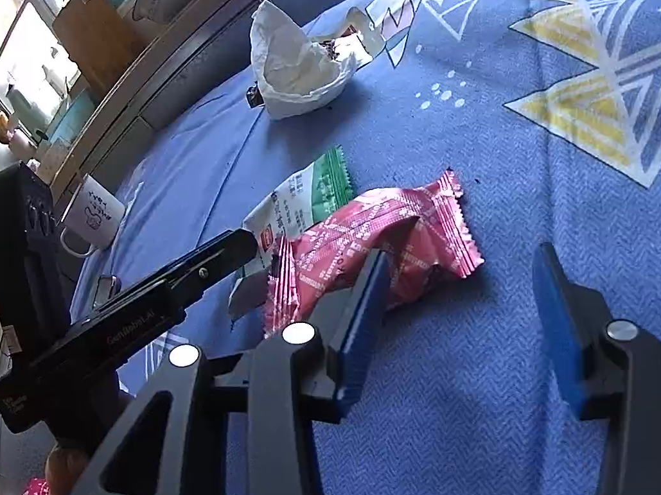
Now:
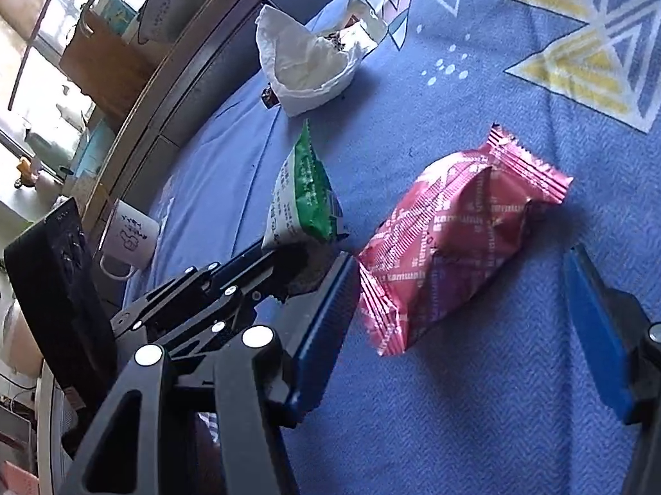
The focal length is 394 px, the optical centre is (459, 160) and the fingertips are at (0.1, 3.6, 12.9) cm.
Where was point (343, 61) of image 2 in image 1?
[336, 71]
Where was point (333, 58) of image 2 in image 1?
[325, 65]
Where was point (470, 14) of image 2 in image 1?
[475, 41]
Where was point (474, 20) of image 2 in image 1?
[478, 48]
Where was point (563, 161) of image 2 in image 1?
[557, 206]
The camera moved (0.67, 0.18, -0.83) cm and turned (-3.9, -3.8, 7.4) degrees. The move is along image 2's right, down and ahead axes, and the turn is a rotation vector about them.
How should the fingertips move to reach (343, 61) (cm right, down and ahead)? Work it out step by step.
In image 1: (336, 71)
Lens distortion: small
With the camera's turn undone = (336, 71) rotated by (3.9, 3.8, -7.4) degrees = (350, 59)
Shift in x = 350 - 343 = 7 px, too small to triangulate
Depth ≈ 28.2 cm
Right of the camera ≈ -8.7 cm
Down from the camera ≈ -7.4 cm
Offset = (right, down, depth) - fingertips = (-8.7, -7.4, 28.2) - (0.1, 3.6, 12.9) = (-8.8, -11.0, 15.3) cm
Between the fingers? no
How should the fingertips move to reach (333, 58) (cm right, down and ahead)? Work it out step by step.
In image 1: (325, 65)
Lens distortion: small
With the camera's turn undone = (325, 65) rotated by (3.9, 3.8, -7.4) degrees = (339, 55)
Shift in x = 339 - 333 = 6 px, too small to triangulate
Depth ≈ 28.4 cm
Right of the camera ≈ -9.7 cm
Down from the camera ≈ -7.9 cm
Offset = (right, down, depth) - fingertips = (-9.7, -7.9, 28.4) - (0.1, 3.6, 12.9) = (-9.8, -11.5, 15.5) cm
Between the fingers? no
